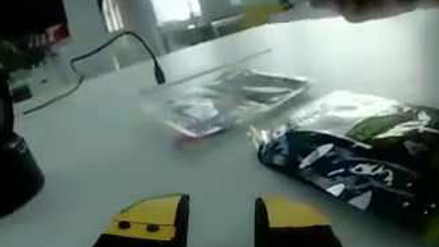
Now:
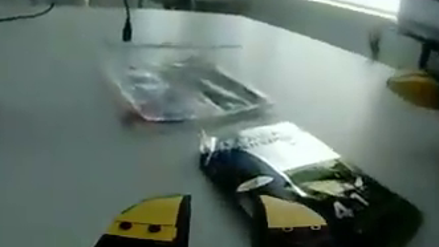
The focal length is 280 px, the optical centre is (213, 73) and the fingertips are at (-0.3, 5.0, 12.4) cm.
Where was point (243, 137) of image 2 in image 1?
[294, 120]
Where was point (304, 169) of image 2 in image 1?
[364, 125]
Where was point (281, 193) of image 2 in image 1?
[344, 153]
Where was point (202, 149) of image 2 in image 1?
[256, 144]
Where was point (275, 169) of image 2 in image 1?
[334, 135]
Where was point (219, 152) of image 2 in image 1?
[273, 141]
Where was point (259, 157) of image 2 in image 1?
[314, 131]
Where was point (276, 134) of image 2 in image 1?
[327, 105]
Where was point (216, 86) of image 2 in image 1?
[257, 88]
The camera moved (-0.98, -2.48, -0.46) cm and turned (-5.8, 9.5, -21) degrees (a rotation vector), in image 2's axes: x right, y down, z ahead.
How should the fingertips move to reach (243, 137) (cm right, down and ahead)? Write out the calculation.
Match in image 1: (294, 120)
Lens distortion: small
Without the rotation = (294, 120) rotated by (5.8, -9.5, 21) degrees = (230, 107)
Parallax in y = 107 - 137 = -30 px
Pixels from centre = 107 - 73 = 34 px
Depth = (focal length · move down - pixels from centre · move ahead) / parallax = (280 · (-2.48) - 34 · (-0.46)) / (-30) = (-694.4 - (-15.64)) / (-30) = -678.76 / (-30) = 22.6 cm
Right of the camera = (x - centre x) · depth / focal length = (243 - 213) · 22.6 / 280 = 2.4 cm
Down from the camera = (y - centre y) · depth / focal length = (137 - 73) · 22.6 / 280 = 5.2 cm
Offset = (right, down, depth) - fingertips = (2.4, 5.2, 22.6) - (-0.3, 5.0, 12.4) = (2.7, 0.2, 10.2) cm
Between the fingers? no
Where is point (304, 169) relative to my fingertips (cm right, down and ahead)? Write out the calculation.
Match in image 1: (364, 125)
Lens distortion: too large to triangulate
Depth ≈ 19.2 cm
Right of the camera ≈ 6.8 cm
Down from the camera ≈ 7.1 cm
Offset = (right, down, depth) - fingertips = (6.8, 7.1, 19.2) - (-0.3, 5.0, 12.4) = (7.1, 2.1, 6.8) cm
Between the fingers? no
